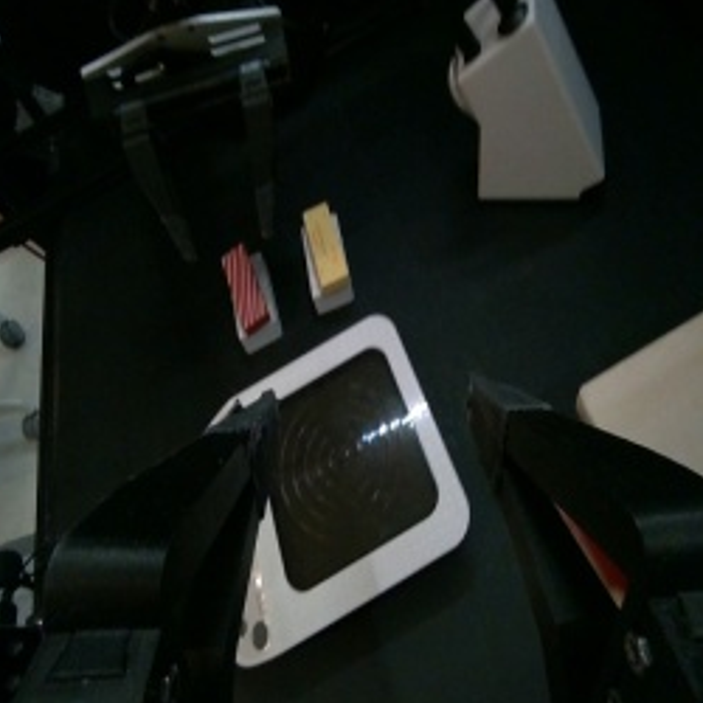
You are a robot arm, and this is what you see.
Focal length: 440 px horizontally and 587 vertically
- Estimate the distance that separates pixel column 448, row 381 and pixel column 375, row 468. Report lengths in metres. Return JSON.
- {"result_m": 0.083}
- camera to pixel column 544, row 133 distance pls
Report lengths in metres. Return JSON.
- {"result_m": 0.384}
- Checking: how far is pixel column 341, row 91 from my camera right now (metres)? Return JSON.
- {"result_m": 0.560}
- Please report the distance between the lens and pixel column 395, row 586. Report lengths in metres. Return JSON.
- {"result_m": 0.310}
- which one is more distant pixel column 375, row 468 or pixel column 158, row 291
Return JSON.
- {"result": "pixel column 158, row 291"}
- How far does the camera sit from pixel column 448, row 381 (metres)? Return JSON.
- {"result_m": 0.366}
- Estimate the distance between the camera and pixel column 521, row 119. Report lengths in metres. Return JSON.
- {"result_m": 0.382}
